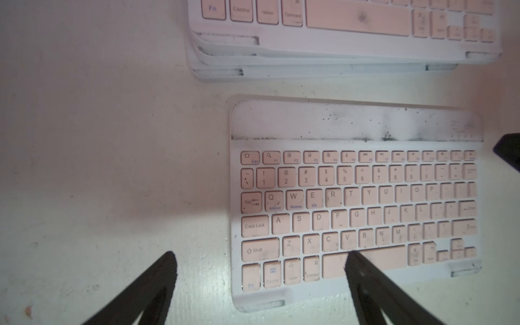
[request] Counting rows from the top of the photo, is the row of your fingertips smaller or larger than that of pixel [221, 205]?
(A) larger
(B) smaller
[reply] (A)
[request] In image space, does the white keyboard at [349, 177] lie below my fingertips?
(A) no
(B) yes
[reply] (A)
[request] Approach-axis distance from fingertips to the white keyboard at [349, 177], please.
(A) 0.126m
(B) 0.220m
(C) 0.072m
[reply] (C)
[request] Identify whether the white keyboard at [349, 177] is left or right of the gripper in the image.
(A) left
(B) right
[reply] (B)
